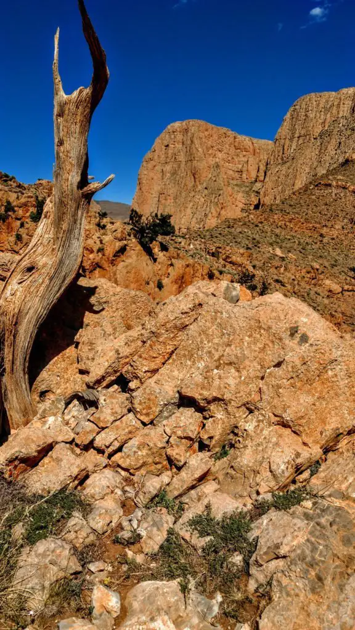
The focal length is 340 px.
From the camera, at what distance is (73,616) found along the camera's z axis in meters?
3.99

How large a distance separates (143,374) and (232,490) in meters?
2.63

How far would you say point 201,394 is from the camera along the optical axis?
622 centimetres

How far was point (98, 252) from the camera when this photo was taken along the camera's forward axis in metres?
9.72

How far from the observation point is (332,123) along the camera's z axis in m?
58.9

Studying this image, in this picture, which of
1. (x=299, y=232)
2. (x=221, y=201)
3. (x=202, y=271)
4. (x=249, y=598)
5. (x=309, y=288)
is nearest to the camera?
(x=249, y=598)

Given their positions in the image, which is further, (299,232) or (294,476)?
(299,232)

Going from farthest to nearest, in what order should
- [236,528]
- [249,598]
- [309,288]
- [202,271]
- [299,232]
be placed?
[299,232], [309,288], [202,271], [236,528], [249,598]

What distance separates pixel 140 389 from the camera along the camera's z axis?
21.6 feet

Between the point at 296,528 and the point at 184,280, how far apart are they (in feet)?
30.4

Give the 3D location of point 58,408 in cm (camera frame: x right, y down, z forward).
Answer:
(-245, 194, 695)

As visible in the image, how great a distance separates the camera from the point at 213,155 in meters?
61.6

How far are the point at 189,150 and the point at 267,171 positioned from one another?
14.8 m

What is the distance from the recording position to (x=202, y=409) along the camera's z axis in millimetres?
6348

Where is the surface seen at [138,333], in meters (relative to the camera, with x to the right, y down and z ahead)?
(-0.81, 0.39, 6.95)

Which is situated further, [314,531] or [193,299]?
[193,299]

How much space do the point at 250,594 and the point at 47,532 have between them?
2879mm

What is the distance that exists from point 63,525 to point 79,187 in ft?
20.1

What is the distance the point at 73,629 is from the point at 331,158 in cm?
6599

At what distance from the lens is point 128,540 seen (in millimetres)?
5016

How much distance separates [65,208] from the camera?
6871 millimetres

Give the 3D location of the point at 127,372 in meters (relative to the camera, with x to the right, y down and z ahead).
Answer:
(-1.01, 1.18, 6.89)
